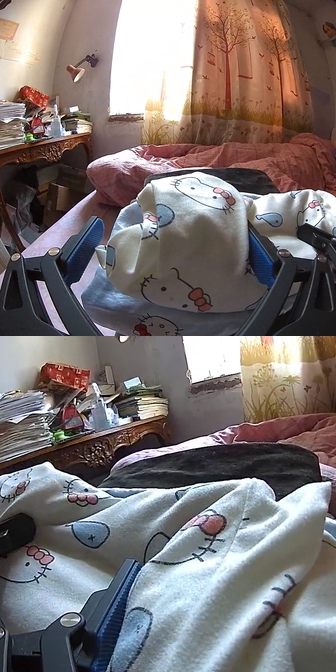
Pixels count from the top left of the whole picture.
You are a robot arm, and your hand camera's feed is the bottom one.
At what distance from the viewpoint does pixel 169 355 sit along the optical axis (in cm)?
126.9

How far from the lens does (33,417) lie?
0.943 metres

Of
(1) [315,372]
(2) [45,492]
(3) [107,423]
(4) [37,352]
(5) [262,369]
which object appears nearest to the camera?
(2) [45,492]

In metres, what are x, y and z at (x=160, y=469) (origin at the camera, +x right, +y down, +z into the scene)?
(-0.007, -0.031, 0.256)

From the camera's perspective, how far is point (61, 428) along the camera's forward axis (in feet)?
3.560

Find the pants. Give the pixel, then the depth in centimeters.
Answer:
(243, 595), 8.6 centimeters

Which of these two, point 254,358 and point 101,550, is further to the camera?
point 254,358

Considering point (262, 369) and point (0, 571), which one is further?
point (262, 369)

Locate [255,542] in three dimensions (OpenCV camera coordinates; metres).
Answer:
(0.033, 0.015, 0.103)

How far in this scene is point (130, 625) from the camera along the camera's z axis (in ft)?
0.298

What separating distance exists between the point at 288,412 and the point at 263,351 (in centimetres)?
26.2

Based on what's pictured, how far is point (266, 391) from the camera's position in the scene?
97.1 centimetres

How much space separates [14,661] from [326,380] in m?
1.087

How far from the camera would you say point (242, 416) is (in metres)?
1.157

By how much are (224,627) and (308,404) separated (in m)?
1.012

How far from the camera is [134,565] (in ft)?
0.378

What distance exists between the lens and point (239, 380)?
1.090m

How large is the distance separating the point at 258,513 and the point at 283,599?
4.5cm
